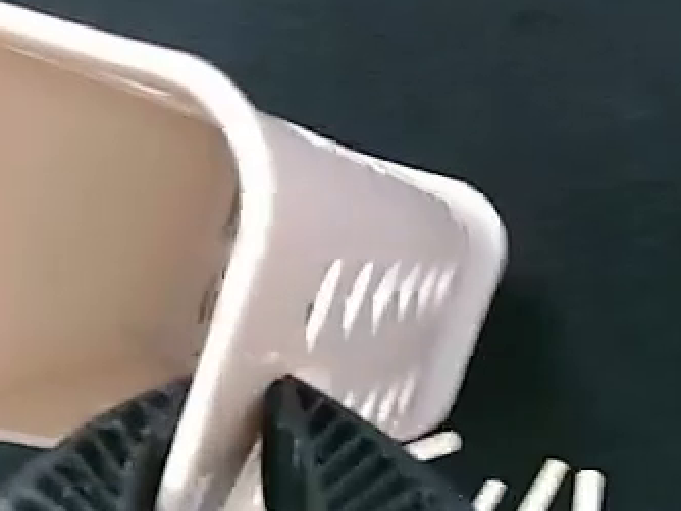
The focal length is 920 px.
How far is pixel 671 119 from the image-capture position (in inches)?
11.75

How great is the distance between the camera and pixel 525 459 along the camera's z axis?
268mm

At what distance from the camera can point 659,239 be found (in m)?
0.285

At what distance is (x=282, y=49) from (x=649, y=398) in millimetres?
167

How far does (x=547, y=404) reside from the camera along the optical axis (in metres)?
0.273

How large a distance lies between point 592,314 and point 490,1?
115mm

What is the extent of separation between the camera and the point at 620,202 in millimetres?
290

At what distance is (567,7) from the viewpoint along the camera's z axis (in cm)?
31.8

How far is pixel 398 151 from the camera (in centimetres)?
30.8

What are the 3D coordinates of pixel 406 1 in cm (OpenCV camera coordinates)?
(2.3, -8.9, 32.7)

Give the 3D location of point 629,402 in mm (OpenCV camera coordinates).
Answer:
(82, 42, 270)

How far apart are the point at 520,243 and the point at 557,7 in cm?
8.6

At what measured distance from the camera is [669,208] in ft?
0.946

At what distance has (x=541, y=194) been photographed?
0.295m

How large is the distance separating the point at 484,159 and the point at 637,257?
0.182ft

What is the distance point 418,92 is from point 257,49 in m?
0.060

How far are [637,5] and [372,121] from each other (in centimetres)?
9.4

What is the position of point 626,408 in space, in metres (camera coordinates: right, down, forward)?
(0.081, 0.044, 0.269)
